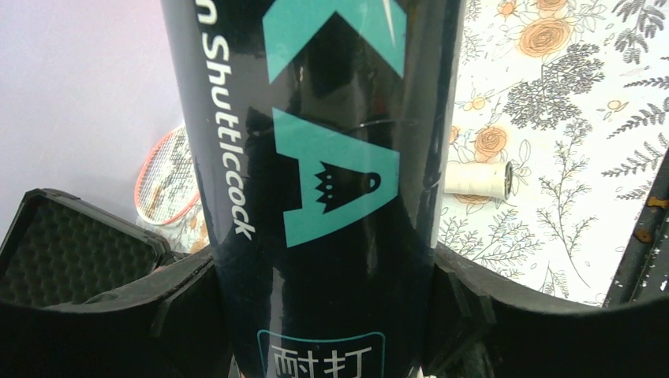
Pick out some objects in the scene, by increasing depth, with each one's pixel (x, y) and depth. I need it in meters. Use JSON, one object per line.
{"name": "white cylindrical roll", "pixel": [494, 179], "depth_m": 0.268}
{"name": "black plastic case", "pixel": [58, 247], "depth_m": 0.481}
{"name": "badminton racket", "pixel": [166, 187], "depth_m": 0.625}

